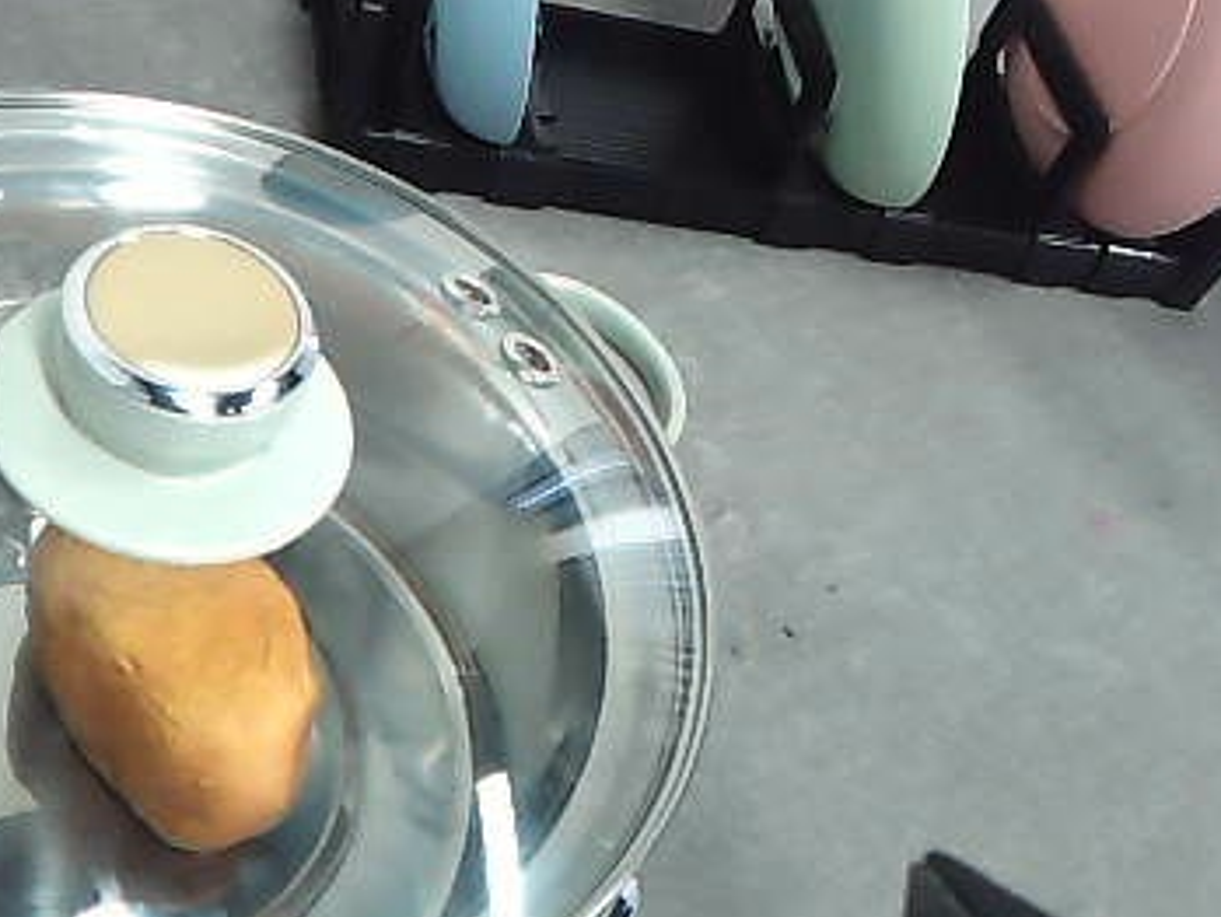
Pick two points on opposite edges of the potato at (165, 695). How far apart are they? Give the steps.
Actual span ≈ 6.9 cm
Edges: (38, 675), (317, 721)
Apparent span = √((317 − 38)² + (721 − 675)²) = 283 px
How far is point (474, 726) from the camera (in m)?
0.425
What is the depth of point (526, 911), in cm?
30.1
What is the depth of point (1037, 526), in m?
0.611
